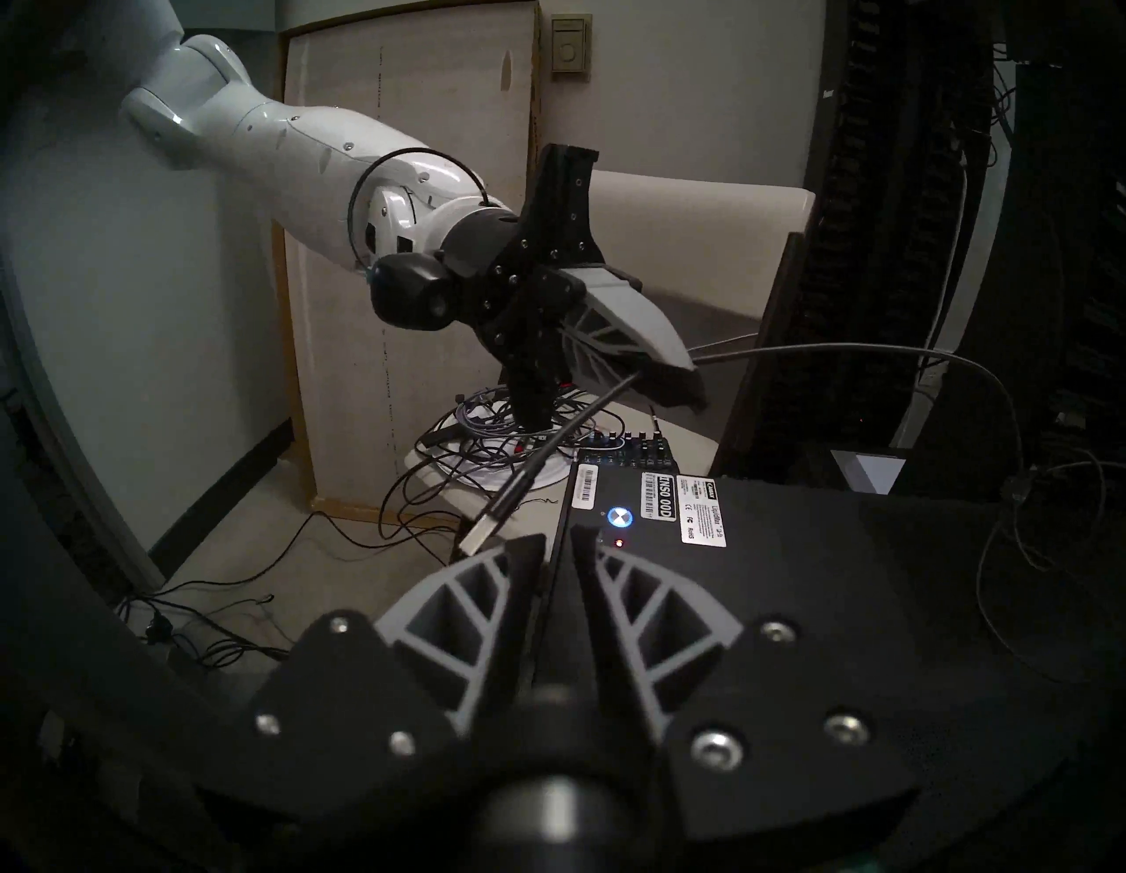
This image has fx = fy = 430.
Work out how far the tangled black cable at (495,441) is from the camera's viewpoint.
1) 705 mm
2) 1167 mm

1)

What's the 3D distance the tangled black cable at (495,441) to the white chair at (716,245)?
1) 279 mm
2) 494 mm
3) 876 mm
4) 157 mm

2)

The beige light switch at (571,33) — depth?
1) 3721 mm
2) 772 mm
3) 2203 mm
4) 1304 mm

2)

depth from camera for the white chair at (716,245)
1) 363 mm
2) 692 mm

2)

